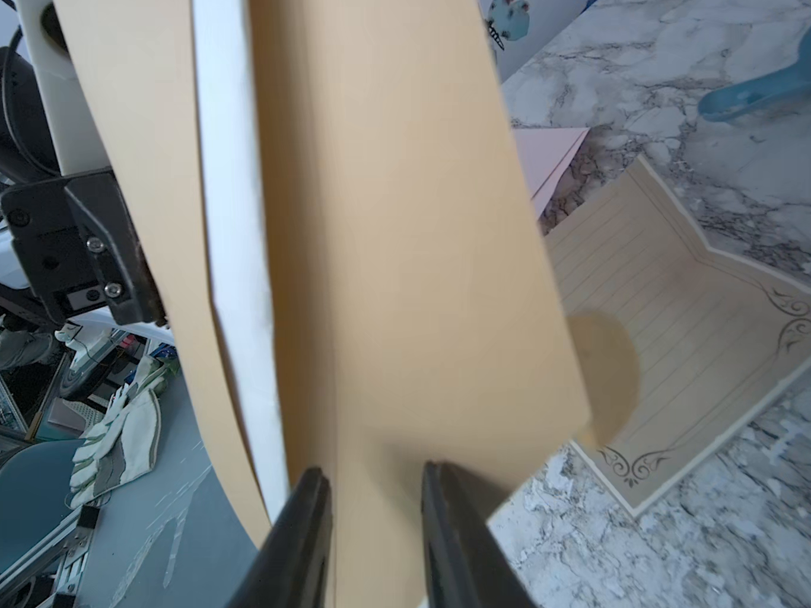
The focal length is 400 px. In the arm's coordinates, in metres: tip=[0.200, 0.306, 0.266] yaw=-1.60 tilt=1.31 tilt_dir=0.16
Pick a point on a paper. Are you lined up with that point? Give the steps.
Paper: at (729, 328)
Where the gripper would land if lowered vertically: (389, 504)
Gap right in the image: about 0.141 m
Gap up in the image: about 0.144 m
Image right, in the arm's axes = (cos(yaw), sin(yaw)) = (cos(-1.60), sin(-1.60)) = (-0.029, -1.000)
Image up, in the arm's axes = (-sin(yaw), cos(yaw)) = (1.000, -0.029)
Move = gap right * image right + gap up * image up = 0.141 * (-0.029, -1.000) + 0.144 * (1.000, -0.029) = (0.140, -0.145) m
Target = tip + move = (0.200, 0.306) + (0.140, -0.145) = (0.340, 0.161) m
Length of the move = sqrt(0.140^2 + (-0.145)^2) = 0.202 m
Lined up (within 0.02 m)? 0.202 >= 0.02, so no
